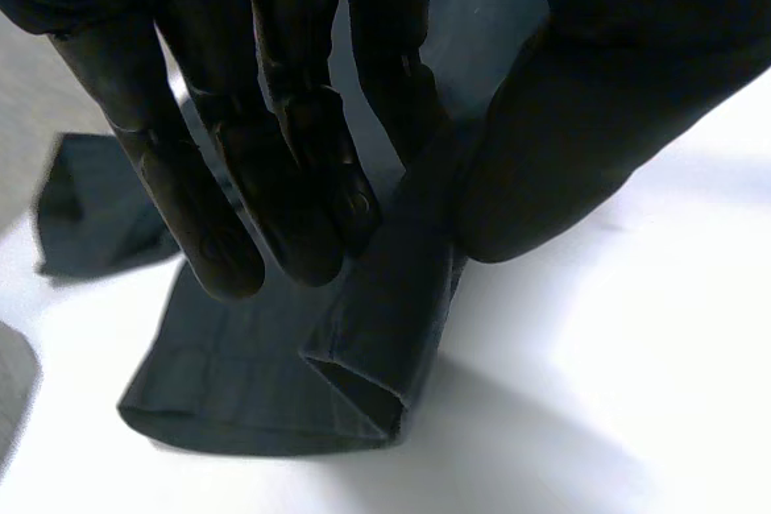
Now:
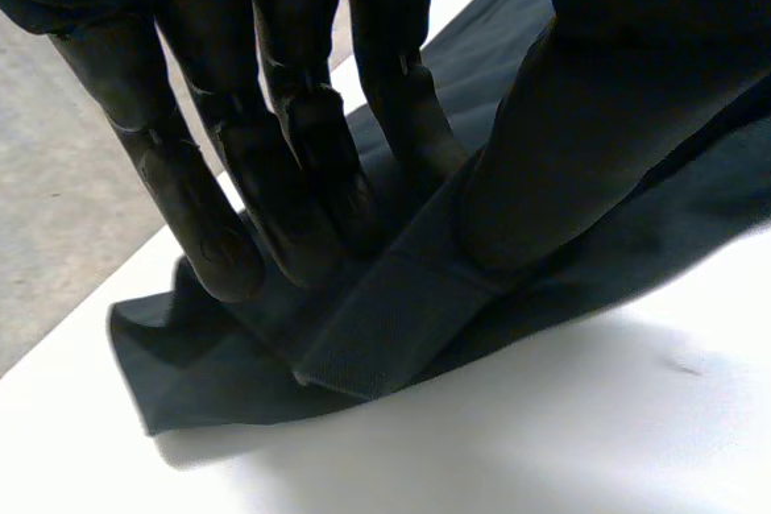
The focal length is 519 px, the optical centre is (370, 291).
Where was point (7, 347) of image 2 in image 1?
[16, 204]
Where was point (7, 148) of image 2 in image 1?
[1, 51]
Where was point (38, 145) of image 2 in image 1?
[26, 49]
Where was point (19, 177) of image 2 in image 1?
[13, 75]
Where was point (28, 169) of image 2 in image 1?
[19, 69]
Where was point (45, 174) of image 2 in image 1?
[33, 73]
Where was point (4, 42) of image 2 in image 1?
out of view
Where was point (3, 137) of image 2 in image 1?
out of view
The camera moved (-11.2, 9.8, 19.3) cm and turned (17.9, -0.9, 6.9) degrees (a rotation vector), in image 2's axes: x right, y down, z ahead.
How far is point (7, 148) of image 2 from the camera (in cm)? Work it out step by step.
In image 1: (1, 51)
Lens distortion: small
With the camera's turn undone = (1, 51) rotated by (-17.9, 0.9, -6.9) degrees = (25, 269)
Disparity in y = 269 - 148 = 121 px
Pixels from centre = 269 - 291 = -22 px
Depth = (focal length * move down - pixels from centre * move ahead) / disparity = (519 * 9.8 - (-22) * 19.3) / 121 = (5086.2 - (-424.6)) / 121 = 5510.8 / 121 = 45.5 cm
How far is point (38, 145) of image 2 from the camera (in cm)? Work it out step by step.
In image 1: (26, 49)
Lens distortion: small
With the camera's turn undone = (26, 49) rotated by (-17.9, 0.9, -6.9) degrees = (48, 265)
Disparity in y = 265 - 145 = 120 px
Pixels from centre = 265 - 291 = -26 px
Depth = (focal length * move down - pixels from centre * move ahead) / disparity = (519 * 9.8 - (-26) * 19.3) / 120 = (5086.2 - (-501.8)) / 120 = 5588 / 120 = 46.6 cm
